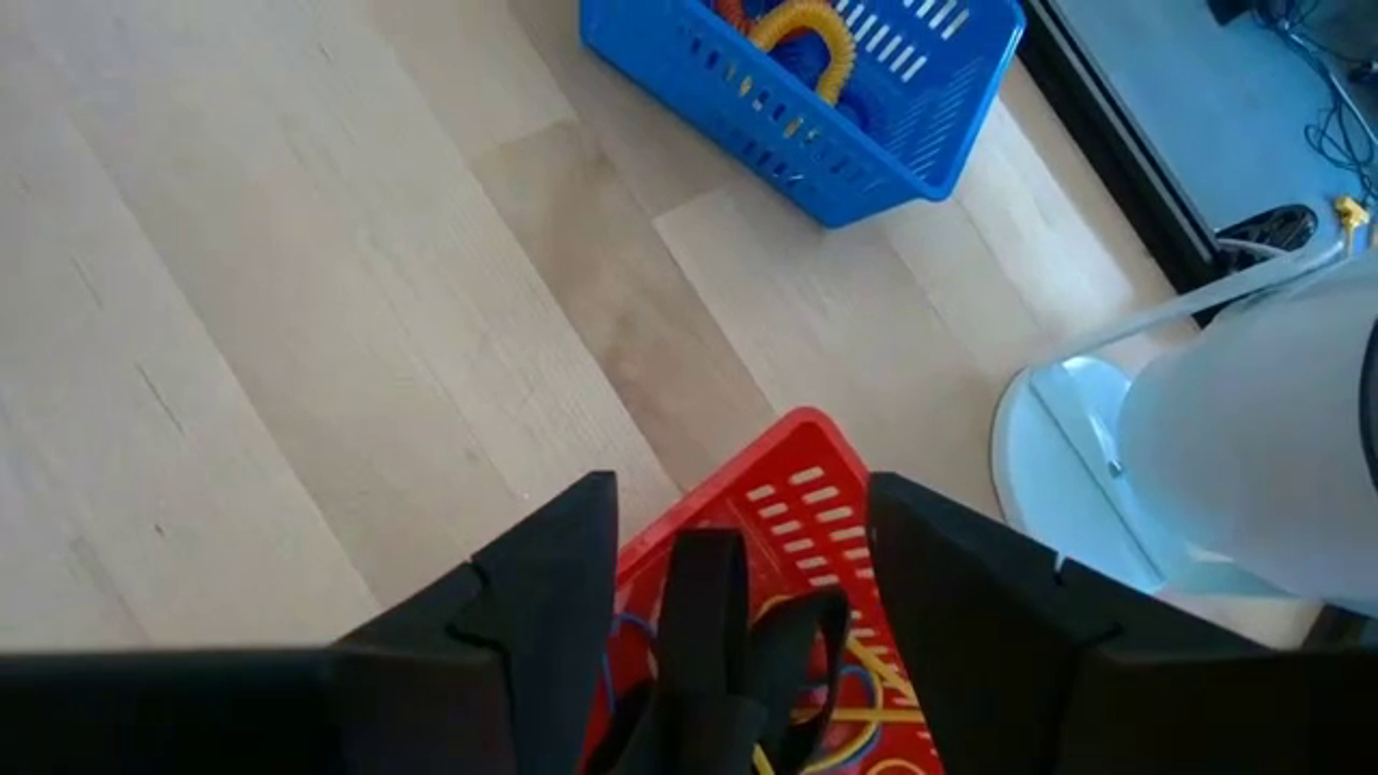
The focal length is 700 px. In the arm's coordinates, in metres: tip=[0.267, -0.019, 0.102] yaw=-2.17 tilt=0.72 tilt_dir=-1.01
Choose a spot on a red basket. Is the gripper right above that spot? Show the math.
Red basket: at (808, 517)
Where the gripper would land: (642, 534)
Offset right in the image ≈ 0.061 m
Offset up in the image ≈ 0.009 m
Image right, in the arm's axes = (cos(yaw), sin(yaw)) = (cos(-2.17), sin(-2.17)) = (-0.564, -0.826)
Image up, in the arm's axes = (-sin(yaw), cos(yaw)) = (0.826, -0.564)
Move = offset right × image right + offset up × image up = 0.061 × (-0.564, -0.826) + 0.009 × (0.826, -0.564) = (-0.027, -0.055) m
New position = tip + move = (0.267, -0.019) + (-0.027, -0.055) = (0.240, -0.074) m
Distance to move = √((-0.027)² + (-0.055)²) = 0.061 m
Lined up (within 0.02 m)? 0.061 ≥ 0.02, so no
